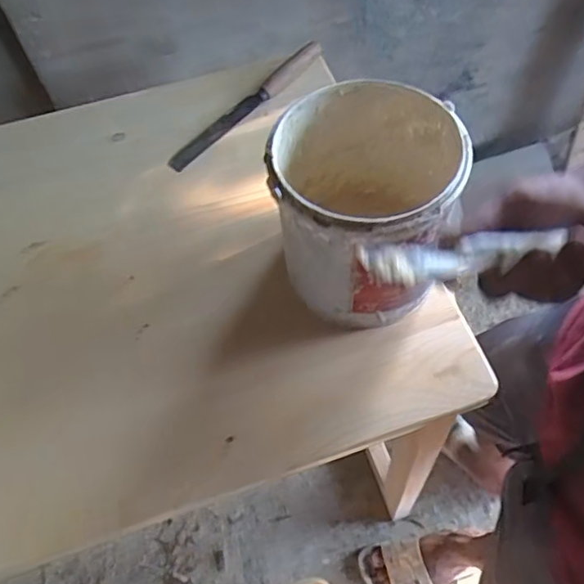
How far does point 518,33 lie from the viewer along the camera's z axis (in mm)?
1393

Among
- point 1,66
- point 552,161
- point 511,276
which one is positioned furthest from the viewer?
point 552,161

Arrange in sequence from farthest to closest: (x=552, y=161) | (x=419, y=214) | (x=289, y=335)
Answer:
(x=552, y=161), (x=289, y=335), (x=419, y=214)

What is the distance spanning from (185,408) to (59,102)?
0.730 meters

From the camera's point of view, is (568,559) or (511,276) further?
(568,559)

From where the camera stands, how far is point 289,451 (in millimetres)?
562

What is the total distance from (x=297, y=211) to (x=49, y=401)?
345mm

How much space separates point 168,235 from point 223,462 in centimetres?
28.9

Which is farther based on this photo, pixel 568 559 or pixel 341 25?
pixel 341 25

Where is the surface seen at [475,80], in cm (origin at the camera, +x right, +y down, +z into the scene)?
(48.3, -55.6, 144.5)

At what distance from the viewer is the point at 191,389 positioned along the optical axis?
1.929ft

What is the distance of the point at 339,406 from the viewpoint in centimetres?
57.9

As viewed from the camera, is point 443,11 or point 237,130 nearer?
point 237,130

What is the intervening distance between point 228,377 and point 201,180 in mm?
287

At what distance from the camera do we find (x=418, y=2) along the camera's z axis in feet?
3.932

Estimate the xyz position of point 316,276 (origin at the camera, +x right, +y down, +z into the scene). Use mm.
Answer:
(24, -16, 566)

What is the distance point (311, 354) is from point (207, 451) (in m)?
0.141

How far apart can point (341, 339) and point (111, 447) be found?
0.259 m

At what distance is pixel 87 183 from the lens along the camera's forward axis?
796 millimetres

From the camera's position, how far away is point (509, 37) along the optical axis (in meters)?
1.384

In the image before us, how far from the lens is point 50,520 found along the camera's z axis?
0.561 m

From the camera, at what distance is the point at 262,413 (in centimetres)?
57.8

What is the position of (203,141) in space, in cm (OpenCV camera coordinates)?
(-12.2, -20.8, 77.4)
